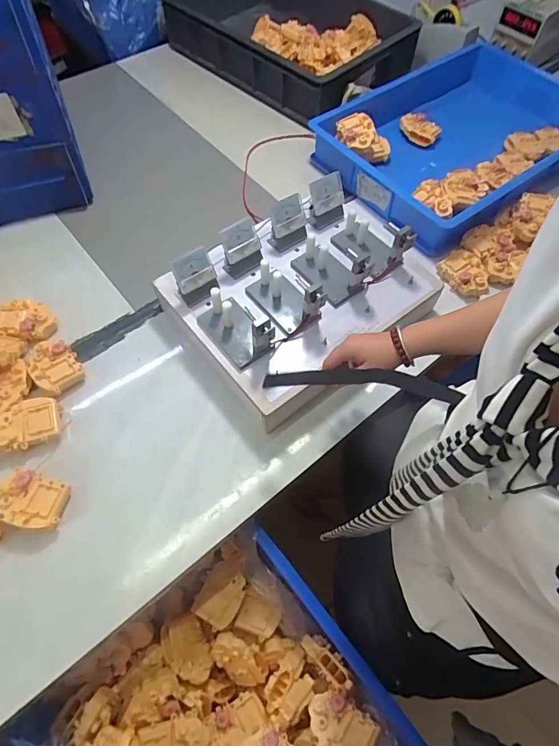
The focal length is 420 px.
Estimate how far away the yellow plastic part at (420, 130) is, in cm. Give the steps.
Endpoints: (401, 116), (435, 142)
Physical span ~ 10.4 cm
Span in the image = sqrt((435 - 401)**2 + (142 - 116)**2) = 43 px
Depth = focal length * physical span / span in the image = 420 * 10.4 / 43 = 101.6 cm
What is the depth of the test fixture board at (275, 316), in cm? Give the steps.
Endpoints: (220, 370), (409, 229)
Physical span ~ 38.7 cm
Span in the image = sqrt((409 - 220)**2 + (370 - 229)**2) = 236 px
Depth = focal length * physical span / span in the image = 420 * 38.7 / 236 = 68.9 cm
